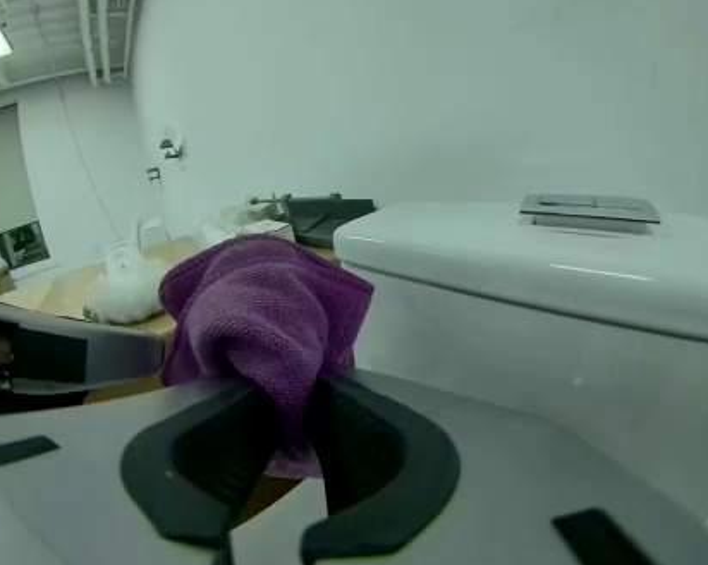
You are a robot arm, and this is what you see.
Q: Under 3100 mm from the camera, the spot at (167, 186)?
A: yes
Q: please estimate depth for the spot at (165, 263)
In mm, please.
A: 300 mm
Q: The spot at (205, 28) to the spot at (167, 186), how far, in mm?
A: 1569 mm
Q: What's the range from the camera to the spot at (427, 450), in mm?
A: 58 mm
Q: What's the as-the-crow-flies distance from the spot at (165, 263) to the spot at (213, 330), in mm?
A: 304 mm
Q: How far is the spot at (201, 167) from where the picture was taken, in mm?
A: 982 mm
